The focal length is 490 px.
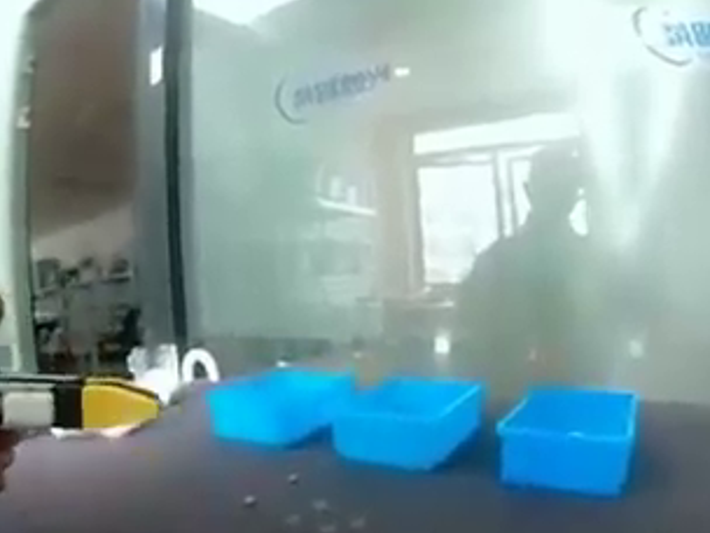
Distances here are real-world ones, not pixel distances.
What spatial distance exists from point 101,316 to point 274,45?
3.333ft

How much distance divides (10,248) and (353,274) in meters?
1.399

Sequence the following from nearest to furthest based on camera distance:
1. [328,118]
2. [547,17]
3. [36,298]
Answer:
[547,17]
[328,118]
[36,298]

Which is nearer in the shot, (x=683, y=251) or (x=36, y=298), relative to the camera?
(x=683, y=251)

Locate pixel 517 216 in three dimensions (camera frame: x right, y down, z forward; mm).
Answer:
(235, -78, 691)

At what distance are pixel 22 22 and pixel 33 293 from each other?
1.139 m

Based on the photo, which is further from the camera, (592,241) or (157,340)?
(157,340)

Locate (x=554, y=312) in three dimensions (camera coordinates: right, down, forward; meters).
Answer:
(0.285, 0.056, 0.664)

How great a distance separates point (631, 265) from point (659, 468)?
320mm

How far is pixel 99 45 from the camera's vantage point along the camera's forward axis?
131.8 centimetres

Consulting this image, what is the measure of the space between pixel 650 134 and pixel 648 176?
61 mm

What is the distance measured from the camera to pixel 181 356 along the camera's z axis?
1.001 m

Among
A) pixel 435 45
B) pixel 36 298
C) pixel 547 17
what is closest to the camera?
pixel 547 17

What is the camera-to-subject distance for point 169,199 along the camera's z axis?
1.010m

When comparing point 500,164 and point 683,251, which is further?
point 500,164

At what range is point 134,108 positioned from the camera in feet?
3.459

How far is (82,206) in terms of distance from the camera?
1366 millimetres

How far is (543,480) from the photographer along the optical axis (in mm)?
362

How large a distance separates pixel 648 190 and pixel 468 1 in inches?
15.78

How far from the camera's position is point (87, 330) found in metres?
1.478

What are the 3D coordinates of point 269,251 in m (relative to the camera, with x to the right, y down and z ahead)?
(-0.158, -0.030, 0.919)

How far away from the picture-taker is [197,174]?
1018 millimetres

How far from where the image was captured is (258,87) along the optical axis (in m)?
0.929
